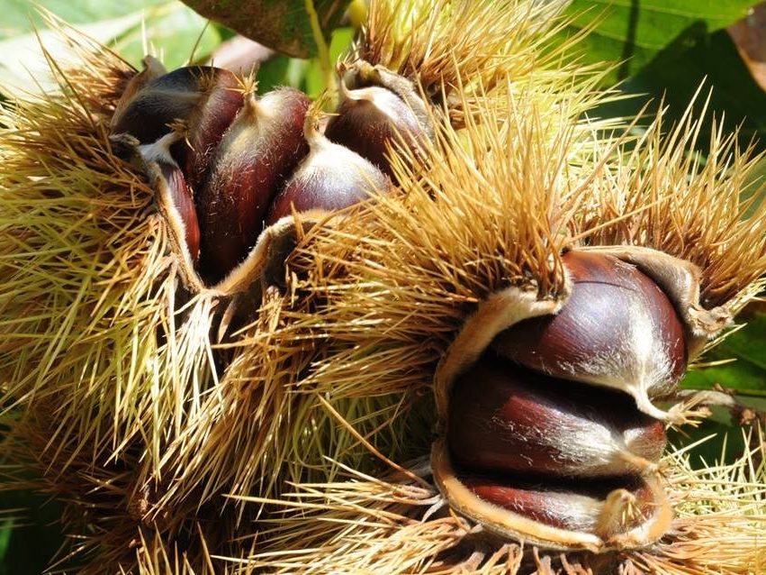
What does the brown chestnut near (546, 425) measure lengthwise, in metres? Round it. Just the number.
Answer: 0.03
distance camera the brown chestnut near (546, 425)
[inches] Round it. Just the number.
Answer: 7
